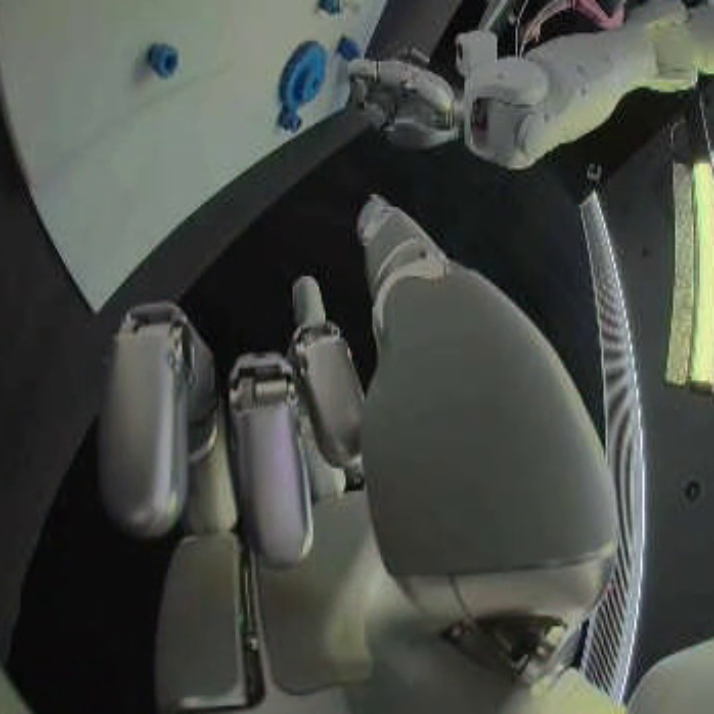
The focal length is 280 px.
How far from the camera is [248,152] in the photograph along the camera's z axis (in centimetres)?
23.7

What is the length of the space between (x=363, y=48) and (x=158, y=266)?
32.9 cm

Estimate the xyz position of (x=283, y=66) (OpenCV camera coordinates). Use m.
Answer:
(-0.074, -0.206, 0.189)

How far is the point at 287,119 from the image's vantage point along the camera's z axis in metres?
0.238

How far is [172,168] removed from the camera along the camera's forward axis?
0.534 feet

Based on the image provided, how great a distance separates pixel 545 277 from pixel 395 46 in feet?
5.437

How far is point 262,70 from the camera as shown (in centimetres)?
17.4

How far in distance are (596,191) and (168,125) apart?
12.319 ft

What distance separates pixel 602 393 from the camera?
1.542 m

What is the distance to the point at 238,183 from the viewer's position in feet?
0.873

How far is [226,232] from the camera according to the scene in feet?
0.989

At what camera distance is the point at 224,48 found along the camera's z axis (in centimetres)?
12.8

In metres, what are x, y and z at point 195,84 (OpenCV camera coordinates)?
(-0.113, -0.139, 0.131)

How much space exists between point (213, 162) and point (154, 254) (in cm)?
8.6

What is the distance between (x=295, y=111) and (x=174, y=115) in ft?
0.458

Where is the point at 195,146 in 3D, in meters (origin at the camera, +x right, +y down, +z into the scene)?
(-0.129, -0.125, 0.169)

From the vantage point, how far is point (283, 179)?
0.358m
